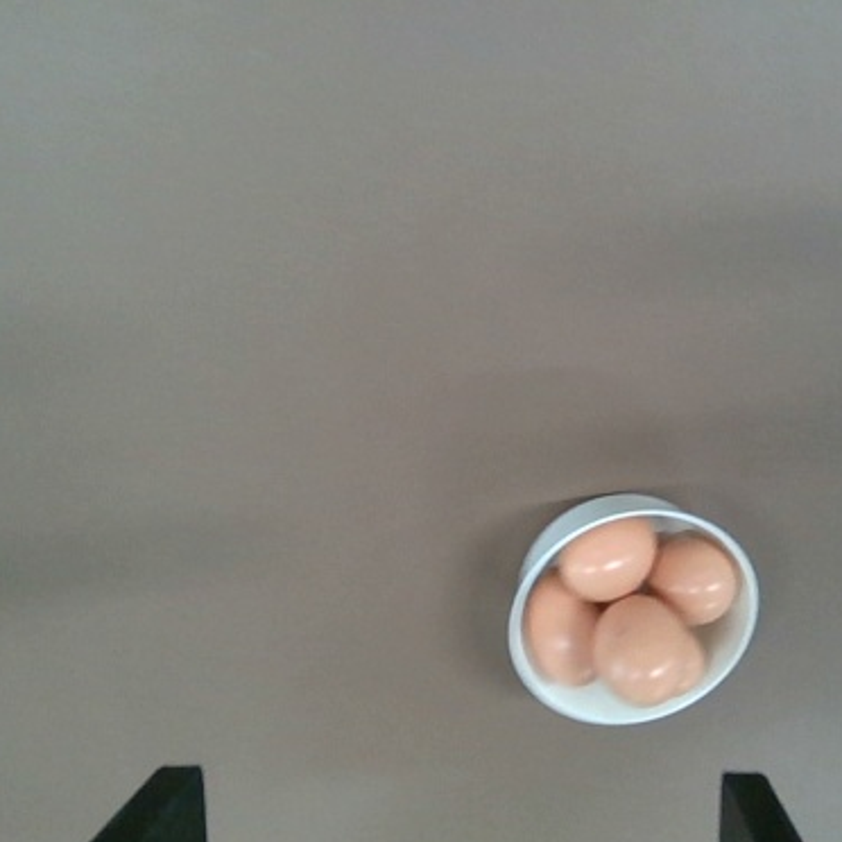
### From the middle of the image, which direction, left or right, should a sideways sweep go so that it meets the bowl at pixel x=591, y=705 on its way to the border?
right

### Suppose a robot must pull the bowl at pixel x=591, y=705, not push it, so it lines up with the image centre. Which side of the bowl at pixel x=591, y=705 should the gripper hold, left or right?
left

### Facing the same way as the lens, would the brown egg at pixel x=646, y=650 be off to your right or left?
right

